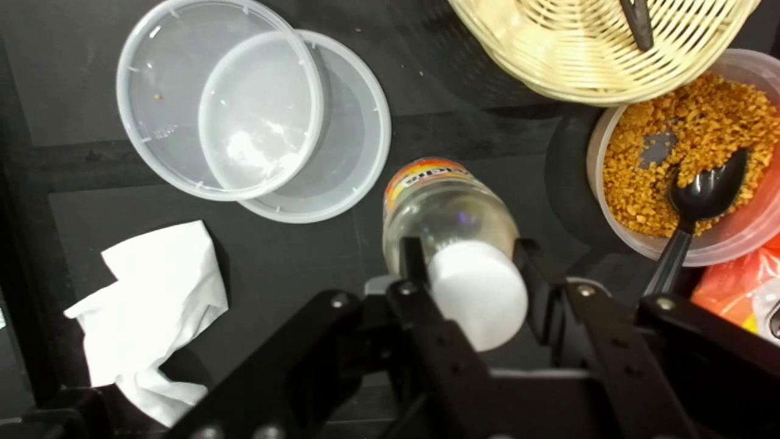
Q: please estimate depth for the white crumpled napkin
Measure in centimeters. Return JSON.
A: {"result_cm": 29.8}
